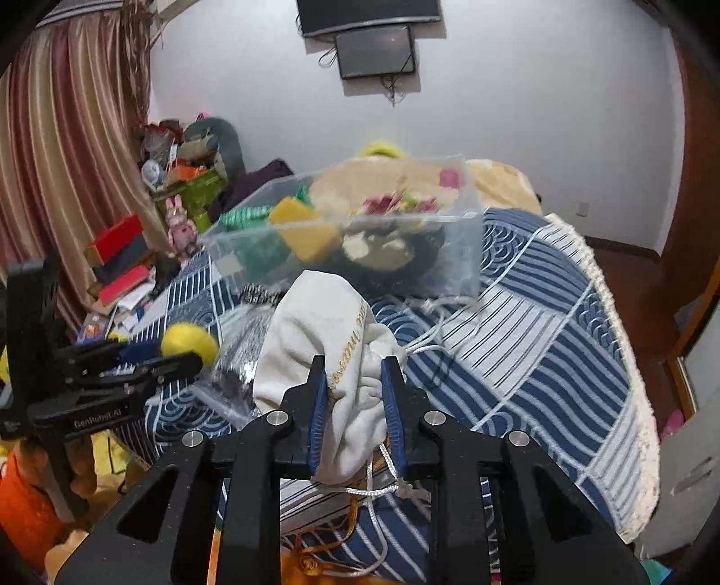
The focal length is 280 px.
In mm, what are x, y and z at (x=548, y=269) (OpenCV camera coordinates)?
(165, -25, 191)

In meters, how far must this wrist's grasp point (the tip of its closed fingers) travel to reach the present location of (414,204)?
0.124

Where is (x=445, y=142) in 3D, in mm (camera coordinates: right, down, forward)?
(503, -847, 1277)

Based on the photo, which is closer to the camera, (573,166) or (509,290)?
(509,290)

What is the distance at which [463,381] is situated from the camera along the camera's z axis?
15.5 cm

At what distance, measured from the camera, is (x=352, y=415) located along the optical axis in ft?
0.356

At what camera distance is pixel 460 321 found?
0.626 ft

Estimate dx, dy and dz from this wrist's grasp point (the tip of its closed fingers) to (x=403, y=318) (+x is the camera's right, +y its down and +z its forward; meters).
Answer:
(0.037, -0.022, 0.076)

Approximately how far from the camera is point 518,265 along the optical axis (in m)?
0.211

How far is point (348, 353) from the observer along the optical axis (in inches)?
4.62

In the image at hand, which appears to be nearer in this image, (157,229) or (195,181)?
(195,181)

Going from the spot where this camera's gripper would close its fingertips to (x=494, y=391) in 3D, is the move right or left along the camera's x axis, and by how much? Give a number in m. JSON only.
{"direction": "right", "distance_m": 0.083}

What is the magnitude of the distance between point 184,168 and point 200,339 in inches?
62.44

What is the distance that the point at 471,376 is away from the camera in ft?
0.511

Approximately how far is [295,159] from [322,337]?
5.597ft

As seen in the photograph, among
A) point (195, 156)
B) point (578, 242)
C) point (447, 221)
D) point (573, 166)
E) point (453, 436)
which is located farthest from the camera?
point (195, 156)

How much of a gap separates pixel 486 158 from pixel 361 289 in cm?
147.4

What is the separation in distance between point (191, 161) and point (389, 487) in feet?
6.523

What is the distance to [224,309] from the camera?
0.272m

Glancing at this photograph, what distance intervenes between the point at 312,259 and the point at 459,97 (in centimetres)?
145.4

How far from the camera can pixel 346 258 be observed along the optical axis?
214mm

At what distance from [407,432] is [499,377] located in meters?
0.107

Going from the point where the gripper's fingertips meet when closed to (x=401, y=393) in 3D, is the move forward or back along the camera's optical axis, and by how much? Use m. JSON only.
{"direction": "back", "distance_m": 0.039}

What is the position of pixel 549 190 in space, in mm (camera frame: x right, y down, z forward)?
(1154, -636, 1236)

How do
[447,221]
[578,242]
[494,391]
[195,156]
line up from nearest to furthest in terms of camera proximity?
[494,391] → [447,221] → [578,242] → [195,156]

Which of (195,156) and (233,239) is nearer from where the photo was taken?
(233,239)

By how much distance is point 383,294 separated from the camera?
0.750ft
